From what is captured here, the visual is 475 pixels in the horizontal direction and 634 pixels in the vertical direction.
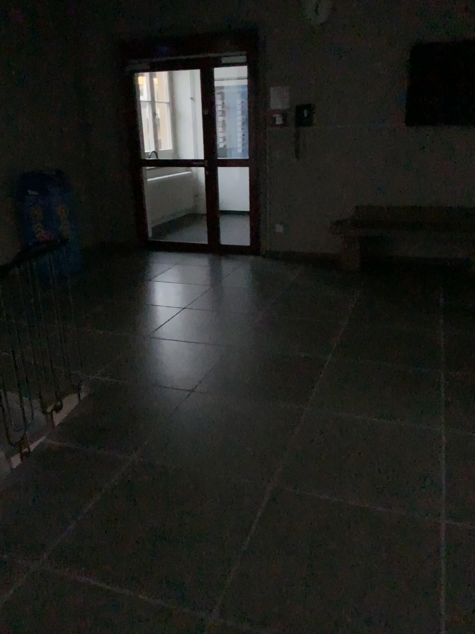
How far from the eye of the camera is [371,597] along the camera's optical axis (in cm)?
170

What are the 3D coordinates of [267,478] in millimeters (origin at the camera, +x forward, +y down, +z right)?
(2295, 735, 135)

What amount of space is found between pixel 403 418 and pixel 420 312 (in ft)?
5.43

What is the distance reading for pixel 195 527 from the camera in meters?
2.03

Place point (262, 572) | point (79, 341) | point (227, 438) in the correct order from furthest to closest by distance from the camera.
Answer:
point (79, 341) → point (227, 438) → point (262, 572)

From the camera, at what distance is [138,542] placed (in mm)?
1964

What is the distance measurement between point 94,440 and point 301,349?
5.11 feet

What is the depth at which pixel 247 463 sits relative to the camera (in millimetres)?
2402

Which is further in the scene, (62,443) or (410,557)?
(62,443)

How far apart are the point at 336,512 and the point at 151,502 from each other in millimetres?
757

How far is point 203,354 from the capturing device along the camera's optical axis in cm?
357

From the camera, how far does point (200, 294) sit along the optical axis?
188 inches

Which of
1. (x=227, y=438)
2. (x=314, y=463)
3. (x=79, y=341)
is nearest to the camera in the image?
(x=314, y=463)

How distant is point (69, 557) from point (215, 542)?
0.53 meters

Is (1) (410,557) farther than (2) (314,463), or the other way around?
(2) (314,463)

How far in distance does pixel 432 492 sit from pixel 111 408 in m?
1.70

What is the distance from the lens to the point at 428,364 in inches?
129

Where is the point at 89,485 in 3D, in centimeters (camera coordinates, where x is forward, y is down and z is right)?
(229, 77, -64)

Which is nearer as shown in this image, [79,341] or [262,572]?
[262,572]

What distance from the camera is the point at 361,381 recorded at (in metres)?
3.11

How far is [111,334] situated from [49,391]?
35.7 inches

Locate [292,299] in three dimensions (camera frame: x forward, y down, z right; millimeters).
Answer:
(4574, -90, 484)

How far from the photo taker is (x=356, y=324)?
3969 millimetres
